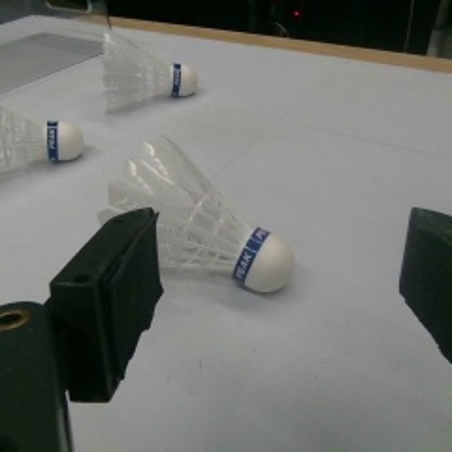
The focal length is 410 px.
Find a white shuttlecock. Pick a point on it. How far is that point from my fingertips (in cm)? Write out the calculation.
Where the fingertips would meet: pixel (280, 249), depth ≈ 11.2 cm
White shuttlecock: pixel (208, 240), depth ≈ 17.0 cm
Ahead = object depth − fingertip depth = 17.0 − 11.2 = 5.8 cm
Right of the fingertips ≈ -2.5 cm
Down from the fingertips ≈ -0.1 cm
Total distance = √(ahead² + right² + down²) = √(5.8² + (-2.5)² + (-0.1)²) = 6.3 cm
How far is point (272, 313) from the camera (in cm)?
17.4
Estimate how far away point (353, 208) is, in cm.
22.6
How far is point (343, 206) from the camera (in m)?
0.23
